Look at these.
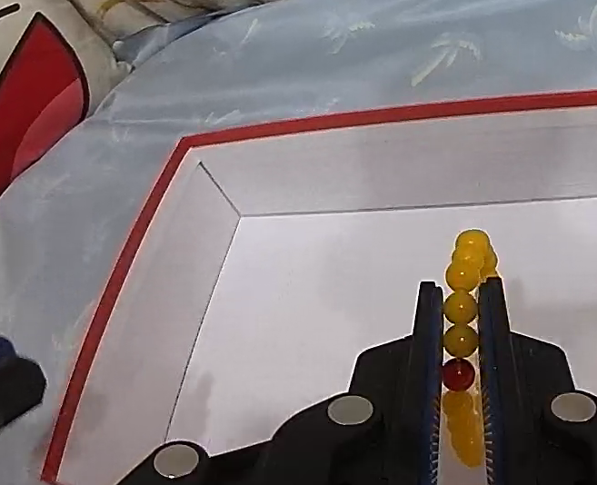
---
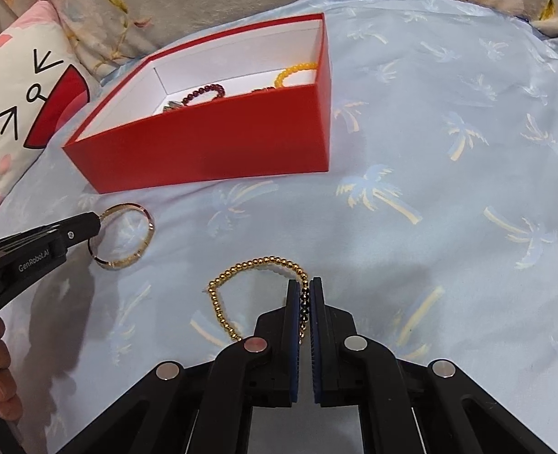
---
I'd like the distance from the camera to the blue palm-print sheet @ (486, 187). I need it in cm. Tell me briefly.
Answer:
It's about 14.4cm away.
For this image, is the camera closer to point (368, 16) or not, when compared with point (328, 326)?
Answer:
no
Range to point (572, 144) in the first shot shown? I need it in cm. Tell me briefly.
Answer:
Roughly 21.0cm.
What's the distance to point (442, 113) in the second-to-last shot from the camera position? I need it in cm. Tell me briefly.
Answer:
I'd say 22.3cm.
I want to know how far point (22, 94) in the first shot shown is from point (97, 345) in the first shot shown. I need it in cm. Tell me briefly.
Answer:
Just about 33.5cm.
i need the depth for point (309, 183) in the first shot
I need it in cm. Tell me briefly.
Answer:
Maybe 27.9cm.
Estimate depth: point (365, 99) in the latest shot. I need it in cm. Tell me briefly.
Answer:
Roughly 22.2cm.
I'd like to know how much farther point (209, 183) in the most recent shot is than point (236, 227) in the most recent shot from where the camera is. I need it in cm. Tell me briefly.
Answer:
Close to 2.8cm.
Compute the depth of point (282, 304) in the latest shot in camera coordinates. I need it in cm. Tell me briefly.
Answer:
It's 13.7cm away.
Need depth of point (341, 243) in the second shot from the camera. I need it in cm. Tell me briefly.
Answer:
It's 14.9cm away.
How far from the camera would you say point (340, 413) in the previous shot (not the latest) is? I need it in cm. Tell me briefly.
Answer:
Point (340, 413) in the previous shot (not the latest) sits about 8.3cm away.
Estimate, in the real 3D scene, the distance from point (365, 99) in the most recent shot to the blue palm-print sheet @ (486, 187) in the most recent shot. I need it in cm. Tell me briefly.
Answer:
That's roughly 13.0cm.
